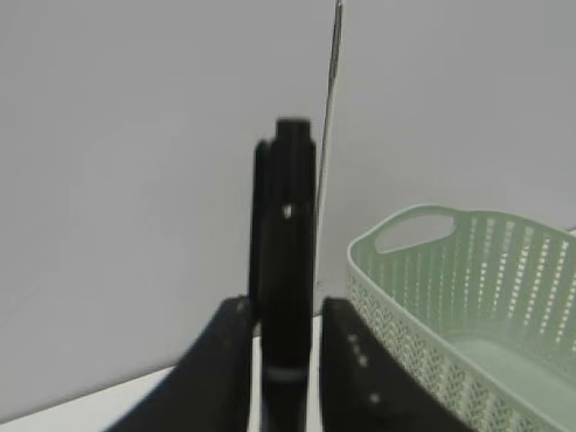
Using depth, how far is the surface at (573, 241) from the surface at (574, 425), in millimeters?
Roughly 108 mm.
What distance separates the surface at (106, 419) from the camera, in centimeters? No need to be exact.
It's 31 cm away.
